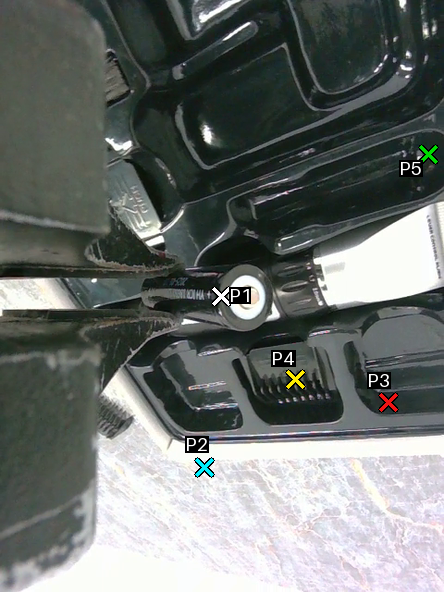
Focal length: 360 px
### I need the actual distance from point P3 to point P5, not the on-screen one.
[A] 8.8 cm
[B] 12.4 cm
[B] 12.4 cm

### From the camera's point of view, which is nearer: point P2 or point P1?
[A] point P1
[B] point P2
[A] point P1

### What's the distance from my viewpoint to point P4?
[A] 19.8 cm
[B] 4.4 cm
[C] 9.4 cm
[A] 19.8 cm

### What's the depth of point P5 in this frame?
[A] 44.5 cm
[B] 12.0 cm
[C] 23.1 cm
[B] 12.0 cm

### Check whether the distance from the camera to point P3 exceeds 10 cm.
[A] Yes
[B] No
[A] Yes

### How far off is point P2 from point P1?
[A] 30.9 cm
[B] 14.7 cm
[A] 30.9 cm

